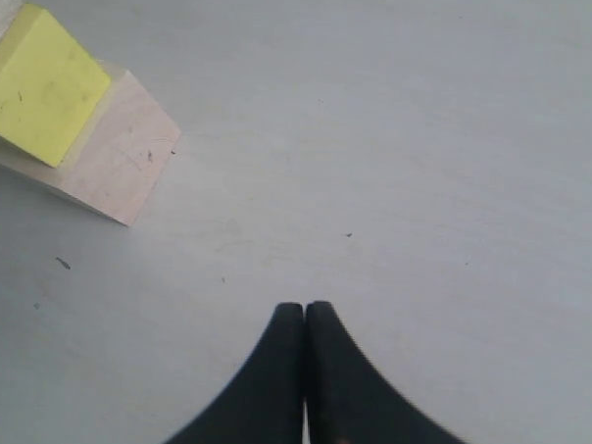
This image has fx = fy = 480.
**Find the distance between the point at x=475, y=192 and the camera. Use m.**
0.302

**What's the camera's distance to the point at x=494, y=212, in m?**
0.297

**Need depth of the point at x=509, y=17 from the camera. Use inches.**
13.1

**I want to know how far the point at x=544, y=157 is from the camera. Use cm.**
30.1

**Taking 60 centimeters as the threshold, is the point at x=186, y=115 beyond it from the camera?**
No

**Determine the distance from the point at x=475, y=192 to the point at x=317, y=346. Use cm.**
23.8

